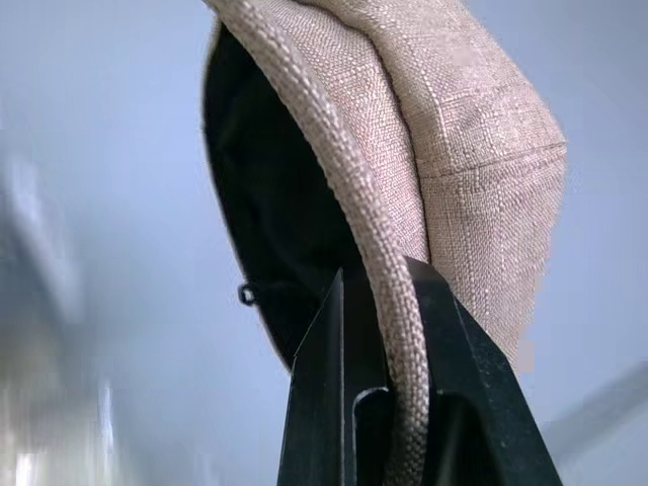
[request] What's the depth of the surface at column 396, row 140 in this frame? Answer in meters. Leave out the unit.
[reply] 0.095
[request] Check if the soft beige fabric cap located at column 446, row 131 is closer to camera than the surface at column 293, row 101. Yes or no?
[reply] No.
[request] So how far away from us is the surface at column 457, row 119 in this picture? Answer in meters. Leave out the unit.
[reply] 0.093
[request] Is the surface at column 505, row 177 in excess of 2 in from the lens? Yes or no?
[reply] Yes.
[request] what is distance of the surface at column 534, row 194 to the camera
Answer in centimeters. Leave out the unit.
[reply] 10.1
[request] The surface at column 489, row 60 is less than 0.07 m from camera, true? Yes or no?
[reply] No.
